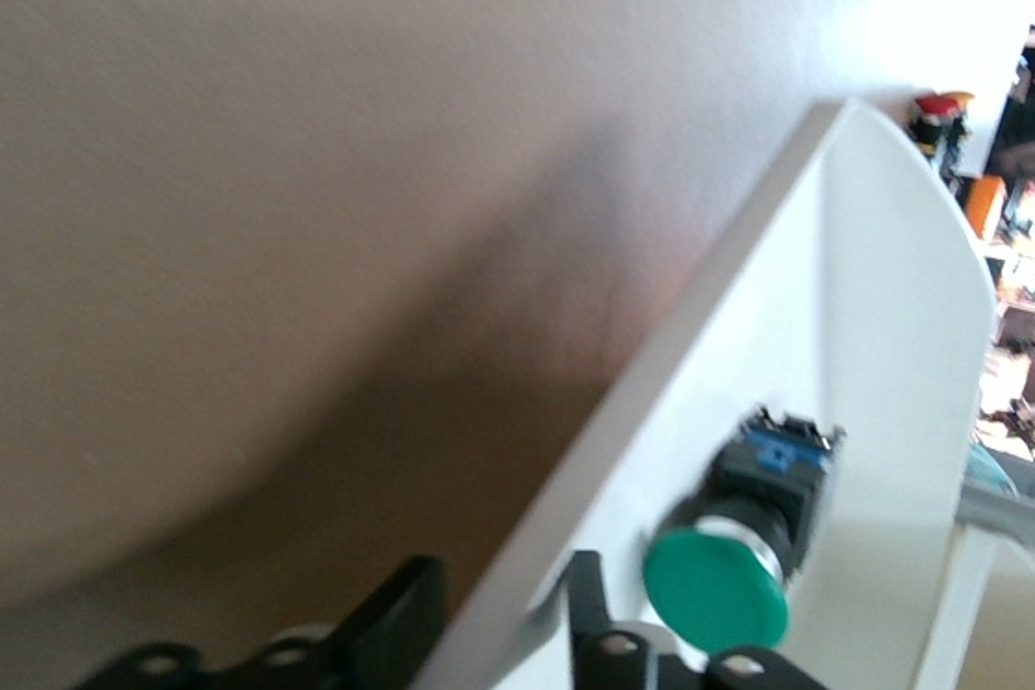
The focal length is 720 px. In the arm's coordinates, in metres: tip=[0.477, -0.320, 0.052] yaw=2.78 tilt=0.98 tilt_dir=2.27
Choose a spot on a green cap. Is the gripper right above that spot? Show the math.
Green cap: pixel (709, 587)
Going straight down, the gripper lands at: (339, 488)
Error right in the image: about 0.038 m
Error up in the image: about -0.009 m
Image right, in the arm's axes = (cos(yaw), sin(yaw)) = (cos(2.78), sin(2.78)) = (-0.935, 0.354)
Image up, in the arm's axes = (-sin(yaw), cos(yaw)) = (-0.354, -0.935)
Move = error right * image right + error up * image up = 0.038 * (-0.935, 0.354) + (-0.009) * (-0.354, -0.935) = (-0.032, 0.022) m
Goal = tip + move = (0.477, -0.320) + (-0.032, 0.022) = (0.445, -0.298) m
Length of the move = sqrt((-0.032)^2 + 0.022^2) = 0.039 m
Lined up (within 0.02 m)? 0.039 >= 0.02, so no
